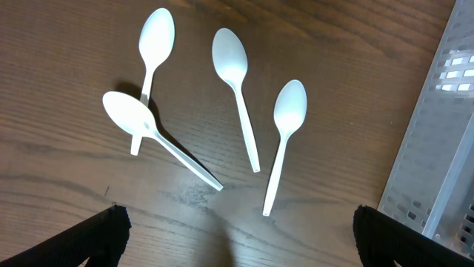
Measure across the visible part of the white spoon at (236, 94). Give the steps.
True size ≈ 15.3 cm
Edge pixels: (223, 28), (249, 159)
Size in the image = √((249 - 223)² + (159 - 28)²) = 134 px
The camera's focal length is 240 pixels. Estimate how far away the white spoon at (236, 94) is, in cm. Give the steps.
Depth = focal length × true size / size in the image = 240 × 15.3 / 134 = 27.4 cm
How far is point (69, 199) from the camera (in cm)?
29.6
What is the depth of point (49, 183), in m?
0.293
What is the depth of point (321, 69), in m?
0.274
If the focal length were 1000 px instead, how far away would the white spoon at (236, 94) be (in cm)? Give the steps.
Depth = focal length × true size / size in the image = 1000 × 15.3 / 134 = 114.2 cm
